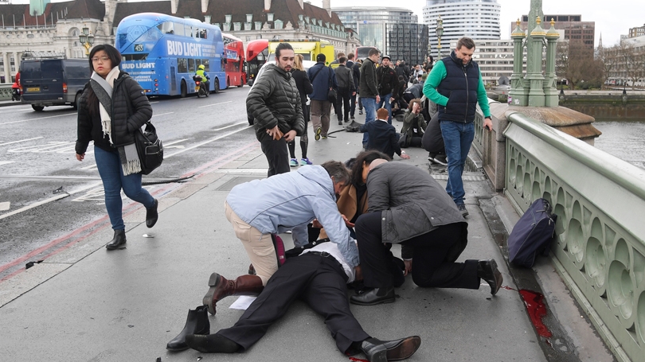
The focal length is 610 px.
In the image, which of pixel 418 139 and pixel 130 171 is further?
pixel 418 139

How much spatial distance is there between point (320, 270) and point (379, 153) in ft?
3.38

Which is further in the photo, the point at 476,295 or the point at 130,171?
the point at 130,171

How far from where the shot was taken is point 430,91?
21.4 ft

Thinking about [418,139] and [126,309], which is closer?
[126,309]

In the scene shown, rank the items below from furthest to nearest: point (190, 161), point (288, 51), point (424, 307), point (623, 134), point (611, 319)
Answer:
point (623, 134), point (190, 161), point (288, 51), point (424, 307), point (611, 319)

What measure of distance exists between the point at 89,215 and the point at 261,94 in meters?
2.59

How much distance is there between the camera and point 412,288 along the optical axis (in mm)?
4532

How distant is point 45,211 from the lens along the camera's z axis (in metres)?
7.52

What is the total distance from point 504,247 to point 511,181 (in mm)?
1741

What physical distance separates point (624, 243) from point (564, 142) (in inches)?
59.2

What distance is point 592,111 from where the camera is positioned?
6885 centimetres

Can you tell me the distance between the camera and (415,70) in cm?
3201

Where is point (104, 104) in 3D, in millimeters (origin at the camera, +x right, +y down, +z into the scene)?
(-1963, -691, 5529)

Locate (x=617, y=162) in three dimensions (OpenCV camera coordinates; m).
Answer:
(1.70, -0.11, 3.44)

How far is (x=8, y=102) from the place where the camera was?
101 ft

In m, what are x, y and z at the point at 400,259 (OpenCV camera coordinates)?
(0.59, 0.60, 4.57)

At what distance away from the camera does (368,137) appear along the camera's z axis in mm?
9245

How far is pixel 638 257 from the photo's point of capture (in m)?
2.97

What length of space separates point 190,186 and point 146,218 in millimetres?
2207

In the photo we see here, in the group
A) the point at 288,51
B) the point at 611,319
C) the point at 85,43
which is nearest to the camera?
the point at 611,319

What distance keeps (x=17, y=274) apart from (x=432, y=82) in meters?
4.41

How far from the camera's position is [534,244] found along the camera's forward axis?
4654 millimetres
